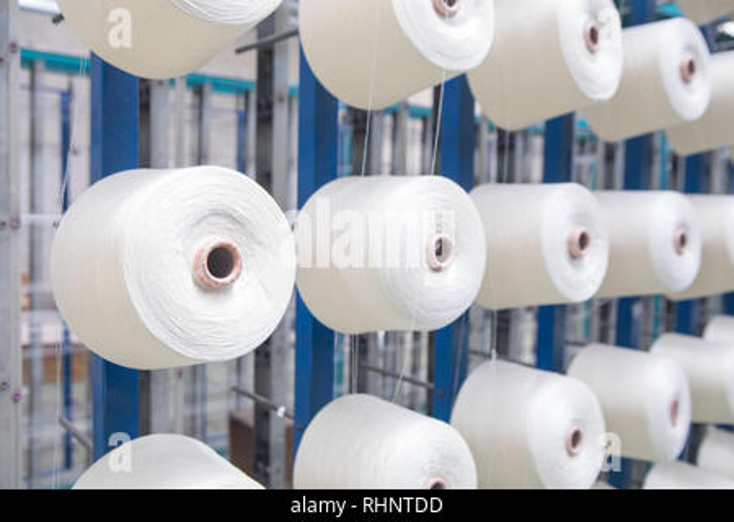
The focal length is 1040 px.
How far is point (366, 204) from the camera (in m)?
1.152
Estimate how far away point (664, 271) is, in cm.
148.5
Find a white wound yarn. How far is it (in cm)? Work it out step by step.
Position in the image: (168, 268)
Edge pixels: (51, 274), (292, 258)
Size in pixels = √((292 − 51)² + (274 − 258)²) = 242 px
Physical size ≈ 23.7 cm
Depth = focal length × physical size / size in pixels = 1040 × 23.7 / 242 = 101.9 cm
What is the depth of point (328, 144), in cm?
124.7
